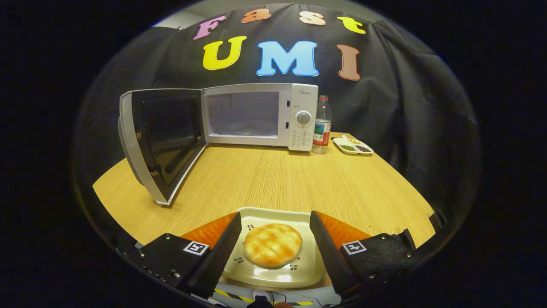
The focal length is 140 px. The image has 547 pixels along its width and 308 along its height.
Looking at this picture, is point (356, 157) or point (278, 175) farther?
point (356, 157)

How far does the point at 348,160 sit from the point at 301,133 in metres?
0.190

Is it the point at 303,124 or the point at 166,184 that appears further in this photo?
the point at 303,124

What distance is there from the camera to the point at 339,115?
0.707 meters

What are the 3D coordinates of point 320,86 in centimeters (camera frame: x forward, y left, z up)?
(64.3, -23.5, 45.7)

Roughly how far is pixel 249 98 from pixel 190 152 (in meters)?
0.262

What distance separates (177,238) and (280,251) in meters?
0.113

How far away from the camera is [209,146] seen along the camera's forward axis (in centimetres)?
49.5

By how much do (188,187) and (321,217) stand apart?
31.2cm

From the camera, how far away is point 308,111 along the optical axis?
0.377 m

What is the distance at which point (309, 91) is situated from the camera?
342 millimetres

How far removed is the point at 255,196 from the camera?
280 mm

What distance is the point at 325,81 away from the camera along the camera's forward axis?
62.2 cm

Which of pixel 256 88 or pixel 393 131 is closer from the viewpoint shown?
pixel 256 88

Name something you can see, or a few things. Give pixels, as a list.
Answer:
- plate [273,273]

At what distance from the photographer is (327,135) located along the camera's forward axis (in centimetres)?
44.4

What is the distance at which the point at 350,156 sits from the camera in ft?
1.503

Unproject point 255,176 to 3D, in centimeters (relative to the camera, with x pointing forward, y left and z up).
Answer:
(34.4, 5.5, -4.7)
